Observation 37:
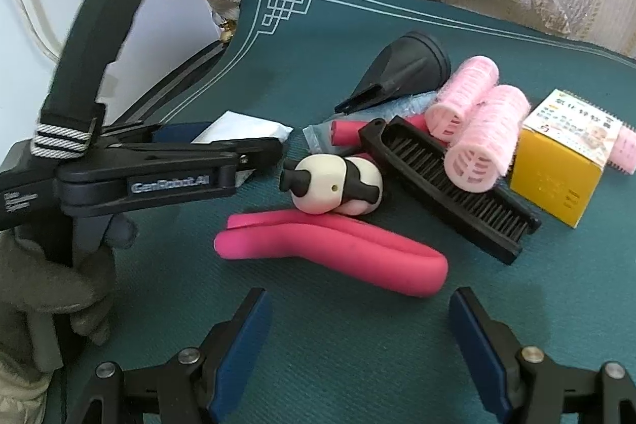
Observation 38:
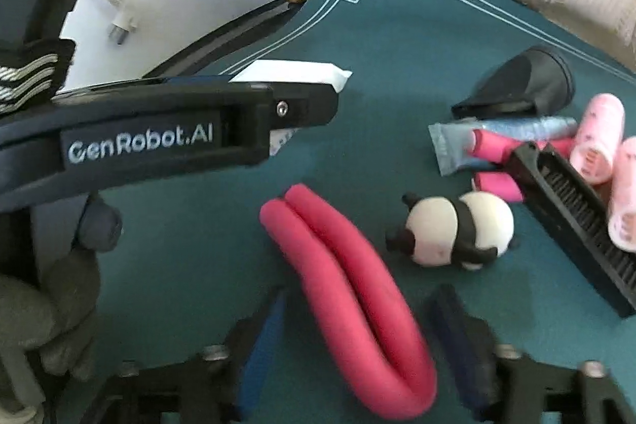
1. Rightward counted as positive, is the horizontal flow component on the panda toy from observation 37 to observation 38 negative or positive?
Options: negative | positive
positive
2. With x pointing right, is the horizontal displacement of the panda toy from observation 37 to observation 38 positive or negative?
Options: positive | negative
positive
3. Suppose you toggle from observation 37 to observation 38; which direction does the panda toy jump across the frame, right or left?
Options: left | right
right
